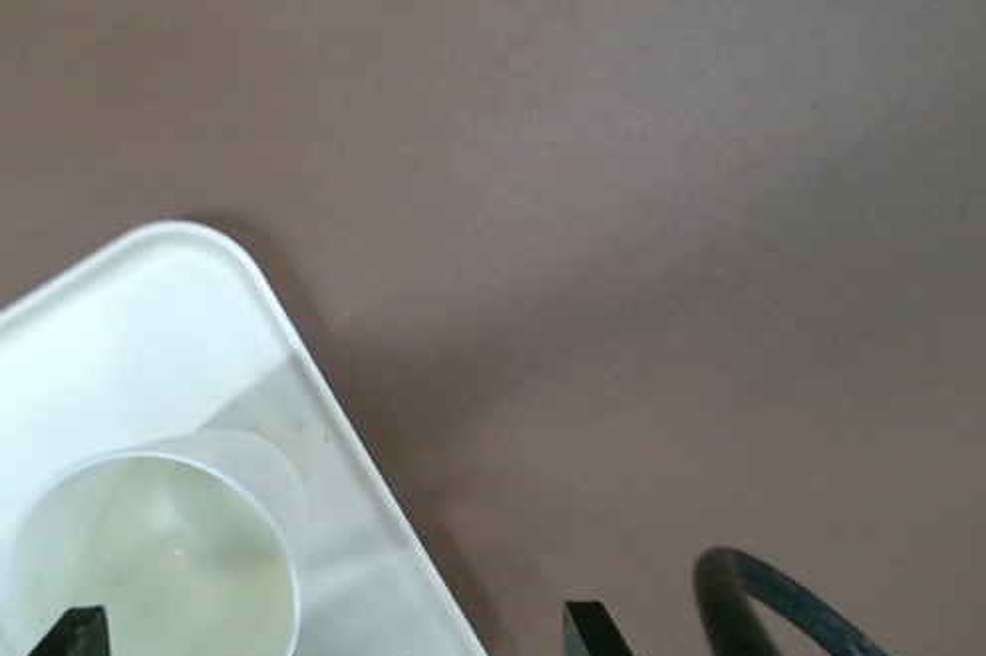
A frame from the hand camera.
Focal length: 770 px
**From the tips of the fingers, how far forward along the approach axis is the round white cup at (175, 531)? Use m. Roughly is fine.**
Moving straight along its axis, the tool tip reaches the level of the round white cup at (175, 531) after 0.10 metres.

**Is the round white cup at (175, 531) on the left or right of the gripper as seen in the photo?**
The round white cup at (175, 531) is positioned to the gripper's left.

